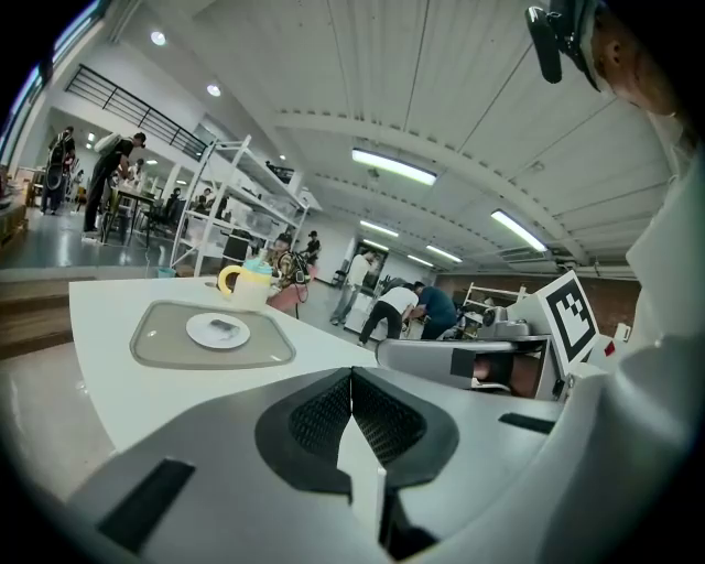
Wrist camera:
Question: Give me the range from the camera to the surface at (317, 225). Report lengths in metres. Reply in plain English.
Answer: Approximately 5.26 m.

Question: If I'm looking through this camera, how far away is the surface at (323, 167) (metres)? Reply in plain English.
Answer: I'd estimate 3.13 m.

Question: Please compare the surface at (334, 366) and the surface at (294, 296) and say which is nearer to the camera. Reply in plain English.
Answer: It looks like the surface at (334, 366) is nearer.

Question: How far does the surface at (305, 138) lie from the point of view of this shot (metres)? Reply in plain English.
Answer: Looks like 2.27 m.

